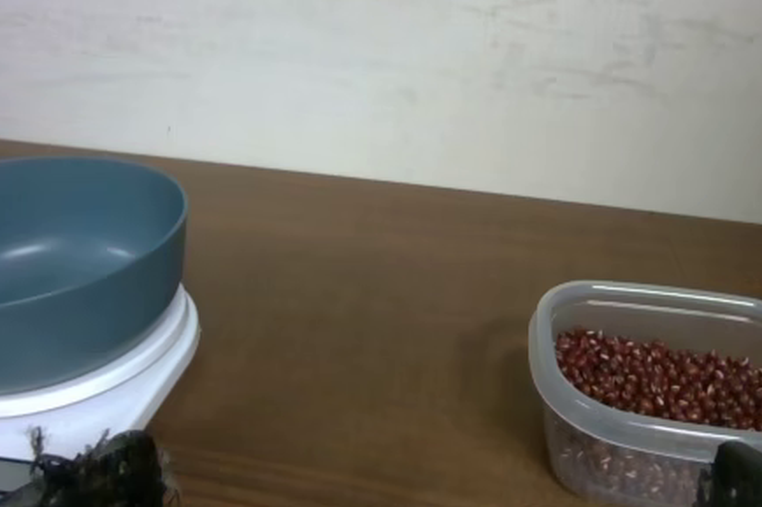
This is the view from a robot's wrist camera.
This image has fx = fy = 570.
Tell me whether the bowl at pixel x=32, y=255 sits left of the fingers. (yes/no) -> Yes.
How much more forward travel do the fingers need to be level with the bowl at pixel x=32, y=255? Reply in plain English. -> Measured along the approach axis, the fingertips are short of the bowl at pixel x=32, y=255 by 24.9 centimeters.
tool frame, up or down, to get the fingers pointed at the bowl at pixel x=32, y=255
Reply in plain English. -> In the tool frame, the vertical direction toward the bowl at pixel x=32, y=255 is down.
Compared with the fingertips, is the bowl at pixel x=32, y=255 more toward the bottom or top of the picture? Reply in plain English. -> The bowl at pixel x=32, y=255 is nearer the top of the picture than the fingertips.
